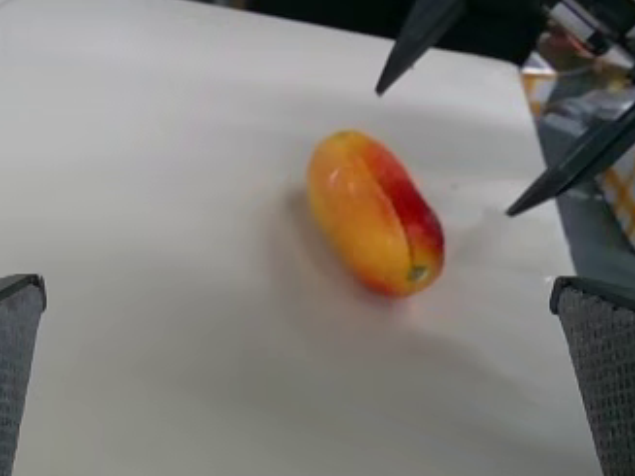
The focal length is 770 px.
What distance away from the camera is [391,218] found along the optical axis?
1.016ft

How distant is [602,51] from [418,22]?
7.3cm

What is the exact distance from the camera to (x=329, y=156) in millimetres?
350

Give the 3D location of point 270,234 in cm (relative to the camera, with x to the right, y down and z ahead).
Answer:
(-2.2, -0.2, 36.1)

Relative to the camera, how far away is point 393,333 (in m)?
0.320

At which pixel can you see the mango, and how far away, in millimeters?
(379, 212), 312 millimeters

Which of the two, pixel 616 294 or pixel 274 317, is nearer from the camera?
pixel 616 294

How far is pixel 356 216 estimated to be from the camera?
318 millimetres

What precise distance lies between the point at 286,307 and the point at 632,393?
23.6 cm

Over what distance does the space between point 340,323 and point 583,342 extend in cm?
22.0

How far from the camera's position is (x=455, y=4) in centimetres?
32.2

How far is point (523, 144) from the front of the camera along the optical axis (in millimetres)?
510

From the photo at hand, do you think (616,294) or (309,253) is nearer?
(616,294)

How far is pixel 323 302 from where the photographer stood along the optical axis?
12.85 inches

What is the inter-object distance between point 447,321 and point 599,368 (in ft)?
0.783

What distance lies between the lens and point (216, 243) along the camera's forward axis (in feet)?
1.133

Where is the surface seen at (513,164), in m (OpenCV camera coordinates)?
(0.117, -0.045, 0.479)
